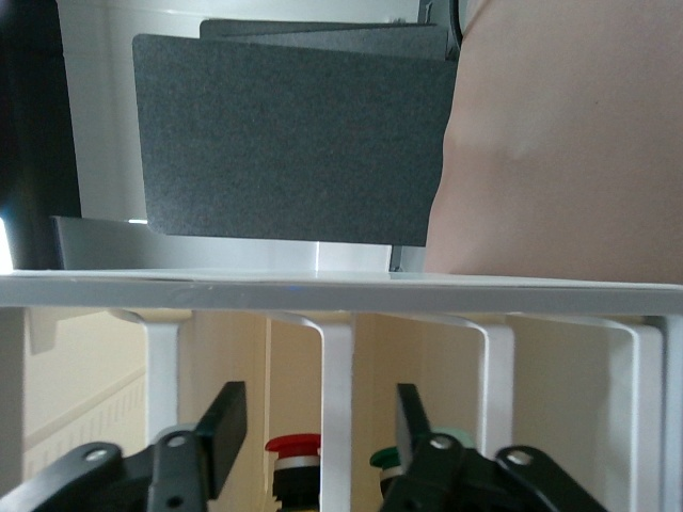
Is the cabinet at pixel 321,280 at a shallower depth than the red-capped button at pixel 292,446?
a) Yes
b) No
a
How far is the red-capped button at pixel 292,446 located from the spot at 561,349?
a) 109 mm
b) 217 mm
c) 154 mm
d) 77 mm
c
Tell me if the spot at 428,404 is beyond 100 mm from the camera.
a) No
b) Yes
b
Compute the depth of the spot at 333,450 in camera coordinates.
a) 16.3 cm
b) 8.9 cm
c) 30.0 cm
a
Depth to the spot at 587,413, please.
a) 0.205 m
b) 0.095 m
a
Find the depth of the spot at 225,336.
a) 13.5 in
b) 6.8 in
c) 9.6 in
c
